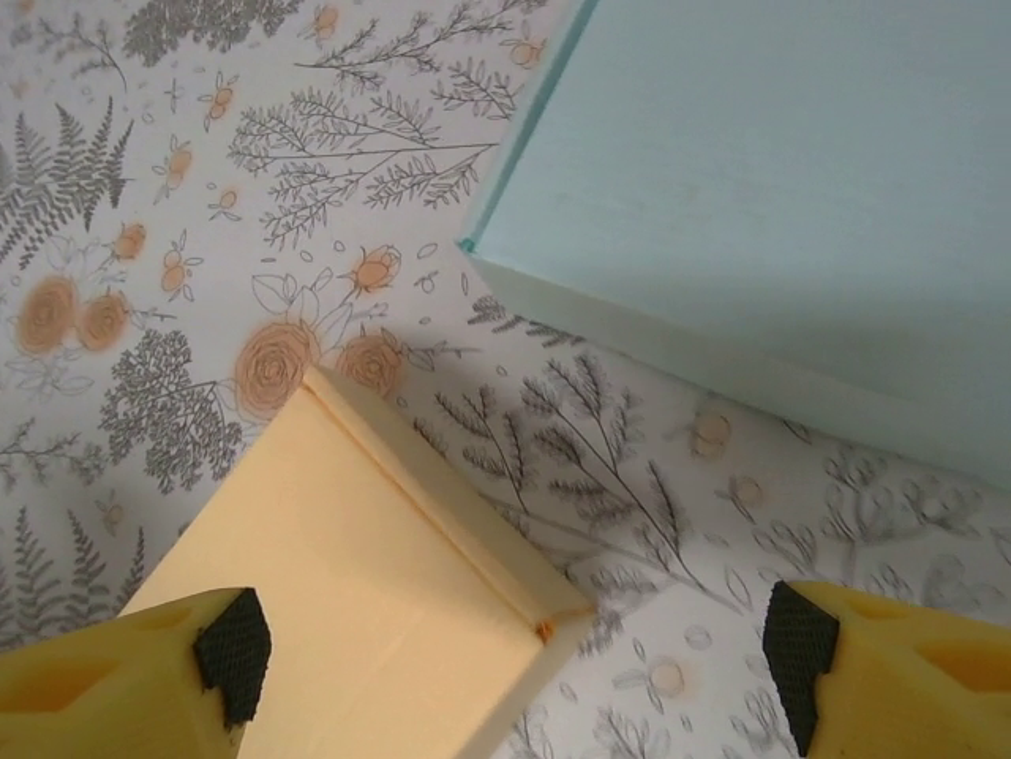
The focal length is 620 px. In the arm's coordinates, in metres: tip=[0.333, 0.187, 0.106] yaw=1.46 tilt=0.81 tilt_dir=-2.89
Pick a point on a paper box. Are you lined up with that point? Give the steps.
Paper box: at (419, 620)
Spot straight below the gripper: (627, 595)
Offset right in the picture ≈ -0.043 m
Offset up in the picture ≈ -0.004 m
Picture right, in the arm's axes = (cos(yaw), sin(yaw)) = (cos(1.46), sin(1.46)) = (0.111, 0.994)
Picture up, in the arm's axes = (-sin(yaw), cos(yaw)) = (-0.994, 0.111)
Move = offset right × picture right + offset up × picture up = -0.043 × (0.111, 0.994) + (-0.004) × (-0.994, 0.111) = (-0.001, -0.043) m
New position = tip + move = (0.333, 0.187) + (-0.001, -0.043) = (0.332, 0.144) m
Distance to move = √((-0.001)² + (-0.043)²) = 0.043 m
Lined up (within 0.02 m)? 0.043 ≥ 0.02, so no
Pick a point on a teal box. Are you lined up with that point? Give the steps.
Teal box: at (749, 193)
Spot straight below the gripper: (627, 595)
Offset right in the picture ≈ 0.044 m
Offset up in the picture ≈ 0.092 m
Picture right, in the arm's axes = (cos(yaw), sin(yaw)) = (cos(1.46), sin(1.46)) = (0.111, 0.994)
Picture up, in the arm's axes = (-sin(yaw), cos(yaw)) = (-0.994, 0.111)
Move = offset right × picture right + offset up × picture up = 0.044 × (0.111, 0.994) + 0.092 × (-0.994, 0.111) = (-0.087, 0.054) m
New position = tip + move = (0.333, 0.187) + (-0.087, 0.054) = (0.246, 0.241) m
Distance to move = √((-0.087)² + 0.054²) = 0.102 m
Lined up (within 0.02 m)? 0.102 ≥ 0.02, so no
